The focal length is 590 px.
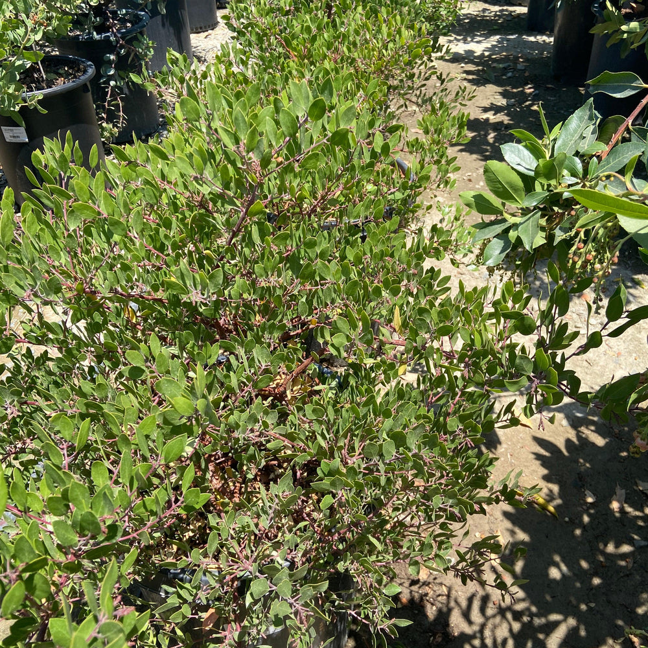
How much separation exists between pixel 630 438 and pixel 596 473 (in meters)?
0.32

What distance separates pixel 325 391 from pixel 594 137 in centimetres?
84

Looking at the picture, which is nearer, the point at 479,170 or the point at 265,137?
the point at 265,137

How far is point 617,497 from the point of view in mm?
2619

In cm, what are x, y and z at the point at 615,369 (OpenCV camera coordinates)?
(161, 25, 324)

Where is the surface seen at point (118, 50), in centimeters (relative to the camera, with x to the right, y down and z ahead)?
(-176, -234, 502)

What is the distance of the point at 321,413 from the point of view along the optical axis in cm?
131

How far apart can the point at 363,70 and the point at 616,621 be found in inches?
99.4

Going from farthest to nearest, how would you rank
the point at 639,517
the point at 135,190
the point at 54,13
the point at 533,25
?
the point at 533,25, the point at 54,13, the point at 639,517, the point at 135,190

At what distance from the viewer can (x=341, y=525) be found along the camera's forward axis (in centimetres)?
132

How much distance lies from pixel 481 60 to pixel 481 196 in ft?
22.9

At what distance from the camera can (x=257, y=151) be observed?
125 cm

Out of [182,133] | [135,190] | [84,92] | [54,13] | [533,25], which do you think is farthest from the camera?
[533,25]

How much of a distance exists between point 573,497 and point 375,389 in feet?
5.02

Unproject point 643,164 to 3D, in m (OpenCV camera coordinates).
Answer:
(0.82, -0.41, 1.50)

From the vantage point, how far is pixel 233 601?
53.1 inches

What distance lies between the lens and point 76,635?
68 centimetres

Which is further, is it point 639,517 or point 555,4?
point 555,4

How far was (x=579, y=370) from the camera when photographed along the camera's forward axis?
129 inches

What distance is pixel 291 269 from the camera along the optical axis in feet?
4.67

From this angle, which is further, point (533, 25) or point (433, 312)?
point (533, 25)

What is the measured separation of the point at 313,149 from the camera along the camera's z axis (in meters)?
1.36

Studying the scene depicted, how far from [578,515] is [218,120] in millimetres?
2236
